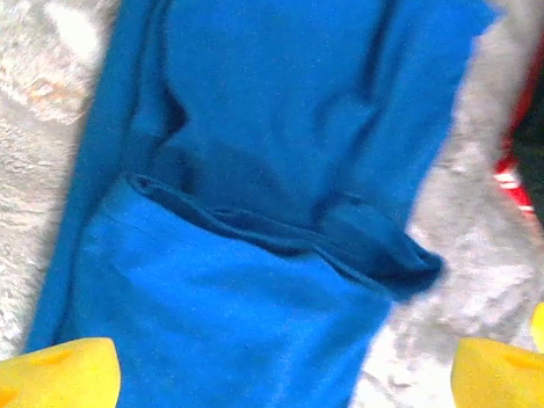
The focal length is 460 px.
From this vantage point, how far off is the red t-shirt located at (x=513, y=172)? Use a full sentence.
Relative to the camera, the red t-shirt located at (x=513, y=172) sits at a depth of 404mm.
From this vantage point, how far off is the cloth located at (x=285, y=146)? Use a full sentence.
Relative to the camera, the cloth located at (x=285, y=146) sits at a depth of 235mm.
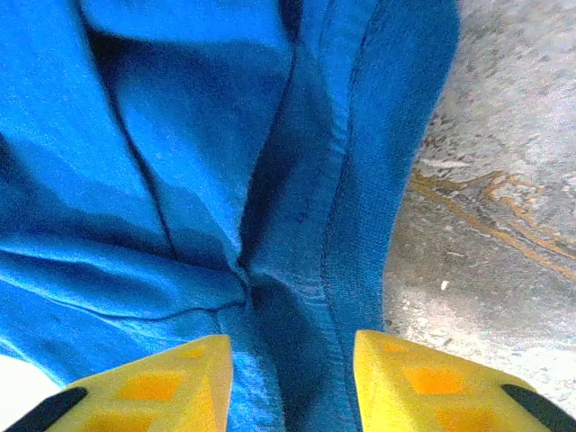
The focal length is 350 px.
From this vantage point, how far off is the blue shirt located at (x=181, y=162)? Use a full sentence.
Relative to the camera, the blue shirt located at (x=181, y=162) sits at a depth of 87mm.
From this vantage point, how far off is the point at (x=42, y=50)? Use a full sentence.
Relative to the camera, the point at (x=42, y=50) sits at a depth of 84mm.
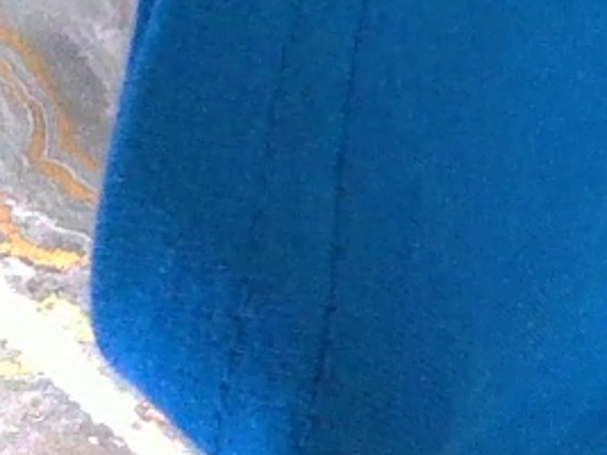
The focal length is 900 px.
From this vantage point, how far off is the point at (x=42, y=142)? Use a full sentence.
Relative to the camera, the point at (x=42, y=142) sits at a depth of 130mm.
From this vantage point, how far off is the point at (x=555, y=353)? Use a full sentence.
Relative to the camera, the point at (x=555, y=353) sits at a depth of 148mm.
